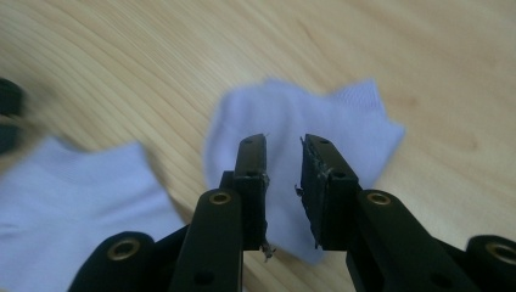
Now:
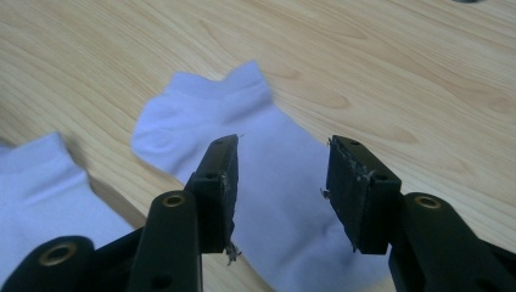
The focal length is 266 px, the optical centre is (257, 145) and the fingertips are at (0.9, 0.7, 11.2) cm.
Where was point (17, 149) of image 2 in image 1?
[91, 154]
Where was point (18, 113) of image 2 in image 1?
[88, 110]
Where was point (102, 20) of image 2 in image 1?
[183, 5]
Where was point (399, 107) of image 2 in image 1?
out of view
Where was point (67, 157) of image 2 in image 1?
[148, 171]
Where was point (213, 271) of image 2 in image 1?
out of view
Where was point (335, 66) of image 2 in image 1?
[458, 96]
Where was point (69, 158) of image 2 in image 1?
[150, 173]
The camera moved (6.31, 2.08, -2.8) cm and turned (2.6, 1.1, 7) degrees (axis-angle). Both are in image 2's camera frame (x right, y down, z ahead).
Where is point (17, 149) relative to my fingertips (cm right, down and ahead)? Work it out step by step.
In image 1: (91, 154)
Lens distortion: small
Without the rotation = (91, 154) rotated by (-2.6, -1.1, -7) degrees = (86, 187)
Disparity in x = 86 − 17 = 69 px
Pixels from centre = 86 − 257 = -171 px
Depth = (focal length × move right − pixels from centre × move ahead) ÷ disparity = (266 × 6.31 − (-171) × (-2.8)) ÷ 69 = (1678.46 − 478.8) ÷ 69 = 1199.66 ÷ 69 = 17.4 cm
Right of the camera ≈ -15.9 cm
Down from the camera ≈ 0.2 cm
Offset = (right, down, depth) − fingertips = (-15.9, 0.2, 17.4) − (0.9, 0.7, 11.2) = (-16.8, -0.5, 6.2) cm
Between the fingers? no
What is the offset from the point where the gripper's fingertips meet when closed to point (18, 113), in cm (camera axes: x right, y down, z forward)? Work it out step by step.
In image 1: (88, 110)
Lens distortion: small
Without the rotation = (88, 110) rotated by (-2.6, -1.1, -7) degrees = (79, 143)
Disparity in x = 79 − 18 = 61 px
Pixels from centre = 79 − 257 = -178 px
Depth = (focal length × move right − pixels from centre × move ahead) ÷ disparity = (266 × 6.31 − (-178) × (-2.8)) ÷ 61 = (1678.46 − 498.4) ÷ 61 = 1180.06 ÷ 61 = 19.3 cm
Right of the camera ≈ -17.5 cm
Down from the camera ≈ -2.3 cm
Offset = (right, down, depth) − fingertips = (-17.5, -2.3, 19.3) − (0.9, 0.7, 11.2) = (-18.4, -3.0, 8.1) cm
Between the fingers? no
